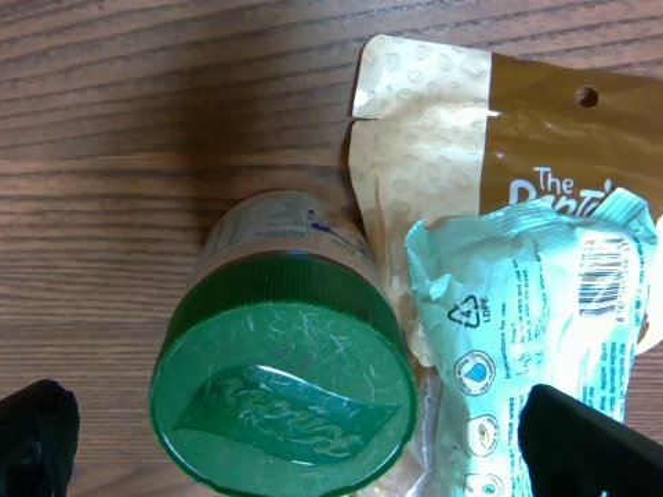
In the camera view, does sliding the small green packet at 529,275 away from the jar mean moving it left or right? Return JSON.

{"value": "right"}

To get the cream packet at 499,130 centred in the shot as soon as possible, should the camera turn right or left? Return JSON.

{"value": "right"}

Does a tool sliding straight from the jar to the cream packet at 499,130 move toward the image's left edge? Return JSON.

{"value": "no"}

